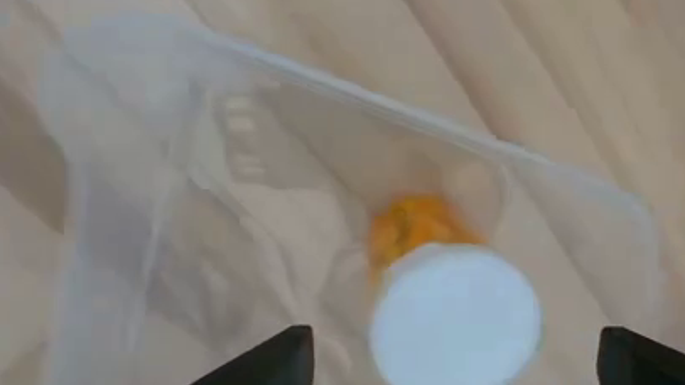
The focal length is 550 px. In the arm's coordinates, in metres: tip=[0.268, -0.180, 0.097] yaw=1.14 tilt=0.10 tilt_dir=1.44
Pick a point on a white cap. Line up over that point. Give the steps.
White cap: at (454, 321)
Going straight down, the gripper lands at: (434, 271)
Offset right in the image ≈ 0.006 m
Offset up in the image ≈ -0.015 m
Image right, in the arm's axes = (cos(yaw), sin(yaw)) = (cos(1.14), sin(1.14)) = (0.418, 0.909)
Image up, in the arm's axes = (-sin(yaw), cos(yaw)) = (-0.909, 0.418)
Move = offset right × image right + offset up × image up = 0.006 × (0.418, 0.909) + (-0.015) × (-0.909, 0.418) = (0.016, -0.001) m
Target = tip + move = (0.268, -0.180) + (0.016, -0.001) = (0.284, -0.181) m
Distance to move = √(0.016² + (-0.001)²) = 0.016 m
Lined up already (within 0.02 m)? 0.016 < 0.02, so yes
